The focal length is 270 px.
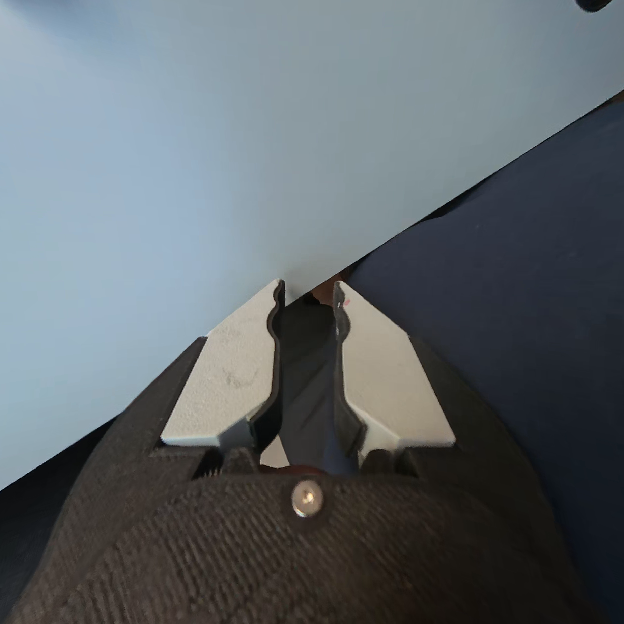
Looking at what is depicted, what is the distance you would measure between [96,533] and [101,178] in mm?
140

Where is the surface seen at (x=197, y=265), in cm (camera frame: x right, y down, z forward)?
(-6.2, -2.6, 14.6)

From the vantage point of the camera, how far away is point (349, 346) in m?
0.090

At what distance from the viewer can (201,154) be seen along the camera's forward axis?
0.428ft

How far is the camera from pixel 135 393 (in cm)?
16.2

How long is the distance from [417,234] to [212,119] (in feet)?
0.399

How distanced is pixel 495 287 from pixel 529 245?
2.5cm

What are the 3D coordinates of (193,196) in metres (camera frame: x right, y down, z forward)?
(-0.060, -0.058, 0.135)

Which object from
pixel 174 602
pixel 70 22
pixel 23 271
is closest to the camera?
pixel 174 602

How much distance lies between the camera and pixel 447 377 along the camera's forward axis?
3.11 inches

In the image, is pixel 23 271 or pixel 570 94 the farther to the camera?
pixel 570 94

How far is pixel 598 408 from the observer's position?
7.3 cm

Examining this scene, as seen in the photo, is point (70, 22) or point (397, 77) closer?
point (70, 22)

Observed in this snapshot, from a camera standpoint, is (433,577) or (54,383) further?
(54,383)

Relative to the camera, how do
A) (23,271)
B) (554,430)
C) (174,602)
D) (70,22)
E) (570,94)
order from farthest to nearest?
(570,94), (23,271), (70,22), (554,430), (174,602)

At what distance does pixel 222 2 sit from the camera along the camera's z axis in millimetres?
114

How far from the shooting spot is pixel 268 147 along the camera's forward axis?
0.445 feet

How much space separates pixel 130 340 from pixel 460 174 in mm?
213

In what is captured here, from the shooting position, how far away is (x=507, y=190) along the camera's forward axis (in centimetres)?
14.9

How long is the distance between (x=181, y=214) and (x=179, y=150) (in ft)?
0.095

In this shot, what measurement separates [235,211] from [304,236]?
0.127 feet

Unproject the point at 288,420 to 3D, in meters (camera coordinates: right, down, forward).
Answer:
(-0.015, 0.071, 0.178)

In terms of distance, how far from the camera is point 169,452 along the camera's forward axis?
6.1 centimetres
